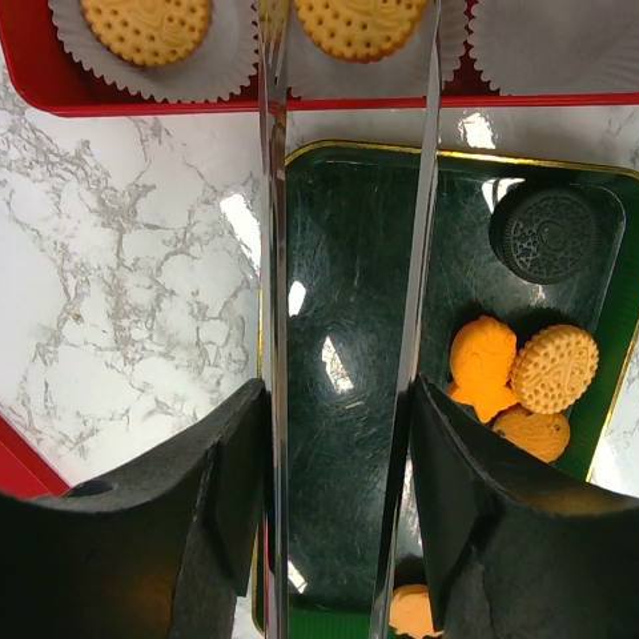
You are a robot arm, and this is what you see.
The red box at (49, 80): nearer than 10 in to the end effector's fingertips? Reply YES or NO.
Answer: YES.
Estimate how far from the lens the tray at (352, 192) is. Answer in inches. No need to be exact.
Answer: Around 10 in.
